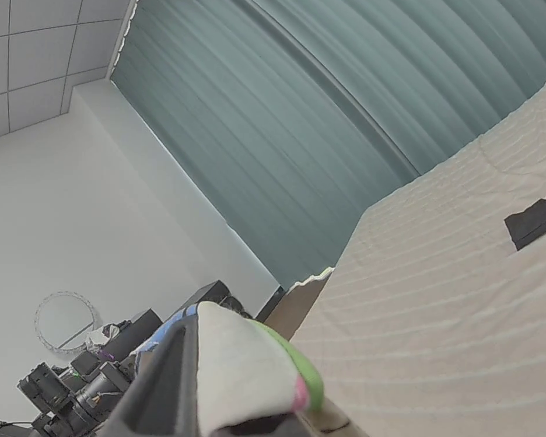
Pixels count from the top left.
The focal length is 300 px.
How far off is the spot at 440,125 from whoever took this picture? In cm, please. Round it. Looks like 164 centimeters.
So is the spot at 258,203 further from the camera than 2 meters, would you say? Yep
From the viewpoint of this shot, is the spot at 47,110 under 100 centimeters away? Nope
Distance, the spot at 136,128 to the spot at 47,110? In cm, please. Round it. About 100 centimeters.
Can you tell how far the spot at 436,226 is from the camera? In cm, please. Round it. Roughly 110 centimeters from the viewpoint.
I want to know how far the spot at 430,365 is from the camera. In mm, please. It's roughly 631 millimeters from the lens.
